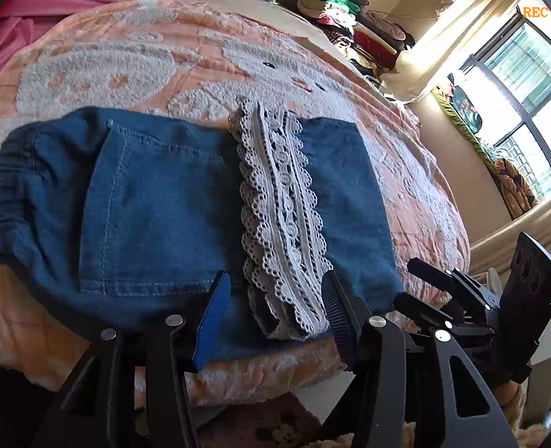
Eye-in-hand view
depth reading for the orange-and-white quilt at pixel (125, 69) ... 7.3 inches
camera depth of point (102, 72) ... 6.6 inches
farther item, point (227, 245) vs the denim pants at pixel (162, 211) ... point (227, 245)
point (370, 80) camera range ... 57.3 inches
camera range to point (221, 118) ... 8.6 inches
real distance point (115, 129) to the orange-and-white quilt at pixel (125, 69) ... 7.0 inches
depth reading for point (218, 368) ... 5.2 inches
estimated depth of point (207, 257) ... 5.3 inches
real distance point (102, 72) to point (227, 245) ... 10.2 inches
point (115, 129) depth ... 4.0 inches
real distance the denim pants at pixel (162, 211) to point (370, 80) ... 75.9 inches
